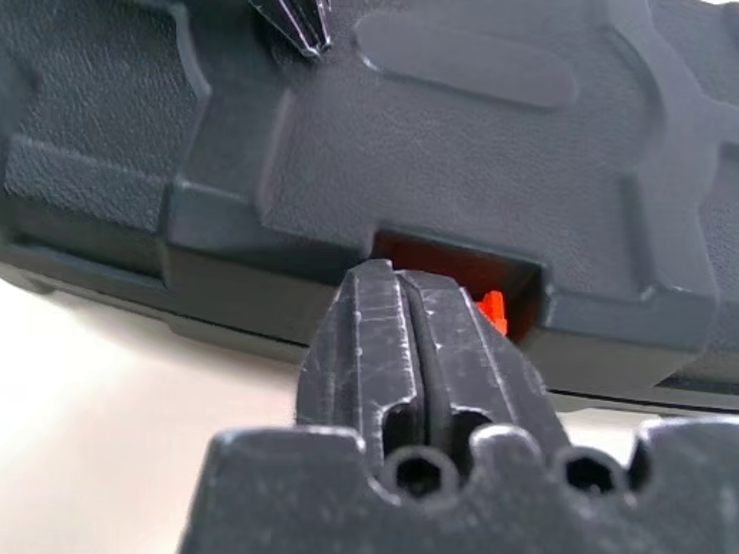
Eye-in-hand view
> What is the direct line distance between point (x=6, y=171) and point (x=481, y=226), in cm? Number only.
9.6
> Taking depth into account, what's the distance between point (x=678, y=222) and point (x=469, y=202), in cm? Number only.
5.1
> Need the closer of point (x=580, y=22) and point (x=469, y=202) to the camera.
point (x=469, y=202)
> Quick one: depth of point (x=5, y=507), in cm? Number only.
12.9
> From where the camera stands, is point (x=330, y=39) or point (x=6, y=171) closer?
point (x=6, y=171)
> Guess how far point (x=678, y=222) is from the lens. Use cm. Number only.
13.1
